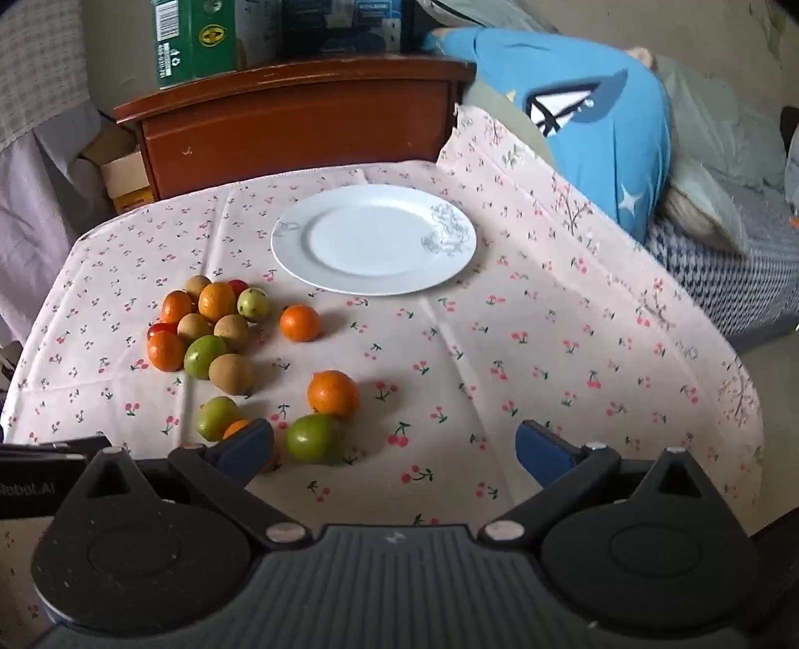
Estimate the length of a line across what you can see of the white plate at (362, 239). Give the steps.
Actual span ~ 18.7 cm
Edge pixels: (271, 240), (476, 240)
Span in pixels = 476 - 271 = 205 px
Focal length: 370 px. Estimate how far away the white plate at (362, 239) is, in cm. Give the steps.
Distance = focal length * actual span / span in pixels = 370 * 18.7 / 205 = 33.8 cm
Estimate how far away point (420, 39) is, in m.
0.503
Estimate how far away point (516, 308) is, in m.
0.273
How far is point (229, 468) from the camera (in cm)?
9.1
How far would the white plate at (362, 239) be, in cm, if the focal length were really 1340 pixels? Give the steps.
Distance = focal length * actual span / span in pixels = 1340 * 18.7 / 205 = 122.2 cm
